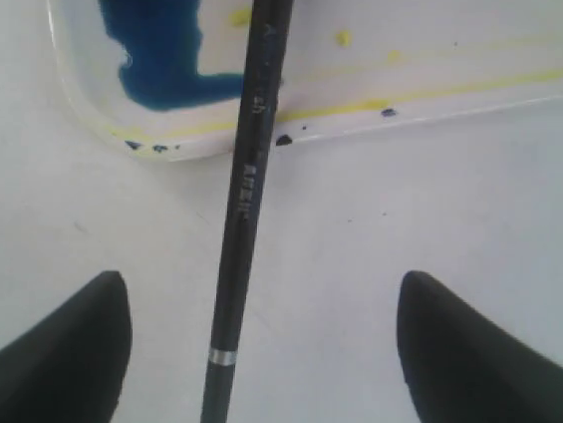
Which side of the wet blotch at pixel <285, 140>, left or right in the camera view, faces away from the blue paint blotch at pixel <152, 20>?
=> right
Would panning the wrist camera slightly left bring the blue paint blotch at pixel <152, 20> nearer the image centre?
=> yes
